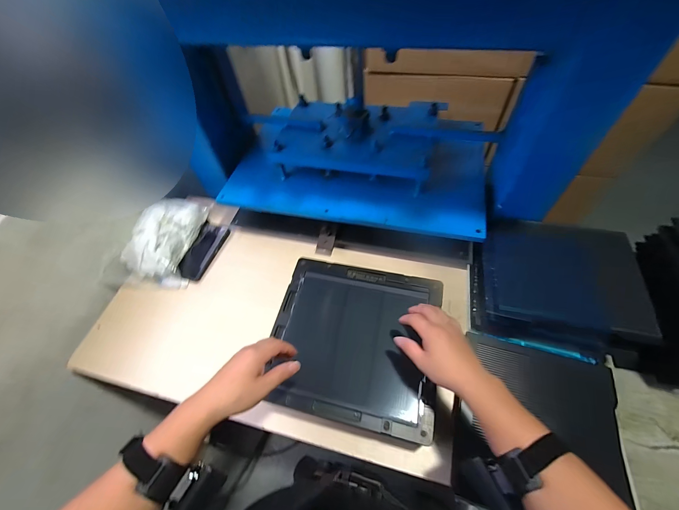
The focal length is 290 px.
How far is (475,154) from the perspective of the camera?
2.220 feet

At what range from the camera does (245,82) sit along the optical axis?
1.235 m

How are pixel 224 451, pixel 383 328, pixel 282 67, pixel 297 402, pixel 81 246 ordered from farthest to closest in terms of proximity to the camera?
pixel 282 67, pixel 224 451, pixel 81 246, pixel 383 328, pixel 297 402

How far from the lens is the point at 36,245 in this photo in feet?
1.715

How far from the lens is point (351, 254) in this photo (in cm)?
69.9

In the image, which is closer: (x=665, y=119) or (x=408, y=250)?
(x=408, y=250)

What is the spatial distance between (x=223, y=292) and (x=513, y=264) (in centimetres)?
61.6

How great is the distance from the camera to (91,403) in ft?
2.041

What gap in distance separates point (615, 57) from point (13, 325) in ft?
3.315

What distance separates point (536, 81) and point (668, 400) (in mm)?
619

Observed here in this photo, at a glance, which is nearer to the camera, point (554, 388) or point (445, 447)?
point (445, 447)

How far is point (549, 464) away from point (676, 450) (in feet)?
1.373

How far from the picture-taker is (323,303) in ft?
1.823

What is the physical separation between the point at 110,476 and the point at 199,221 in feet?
1.851

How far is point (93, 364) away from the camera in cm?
59.8

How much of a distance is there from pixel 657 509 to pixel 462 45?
79.5cm

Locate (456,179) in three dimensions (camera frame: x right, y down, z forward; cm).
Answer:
(25.6, -16.5, 64.3)

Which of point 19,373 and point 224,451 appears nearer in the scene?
point 19,373

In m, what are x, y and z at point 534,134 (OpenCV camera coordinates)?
(0.333, -0.204, 0.502)

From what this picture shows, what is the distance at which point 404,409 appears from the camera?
44.9cm

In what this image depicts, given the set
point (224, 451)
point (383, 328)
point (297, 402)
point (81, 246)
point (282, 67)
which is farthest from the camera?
point (282, 67)

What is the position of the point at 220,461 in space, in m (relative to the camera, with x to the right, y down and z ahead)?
(-0.416, 0.720, 1.029)

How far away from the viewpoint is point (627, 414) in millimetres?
540
